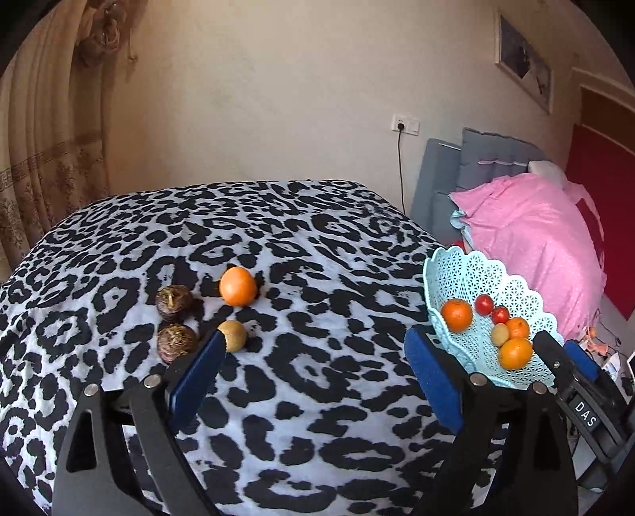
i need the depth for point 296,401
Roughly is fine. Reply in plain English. Looks like 17 centimetres.
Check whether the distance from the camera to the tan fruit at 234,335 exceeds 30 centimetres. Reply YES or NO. NO
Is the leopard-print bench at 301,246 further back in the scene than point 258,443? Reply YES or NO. YES
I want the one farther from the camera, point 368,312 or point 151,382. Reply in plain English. Point 368,312 is farther.
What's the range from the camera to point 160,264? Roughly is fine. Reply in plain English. The depth is 26 centimetres.
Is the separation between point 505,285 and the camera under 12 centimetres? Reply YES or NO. NO
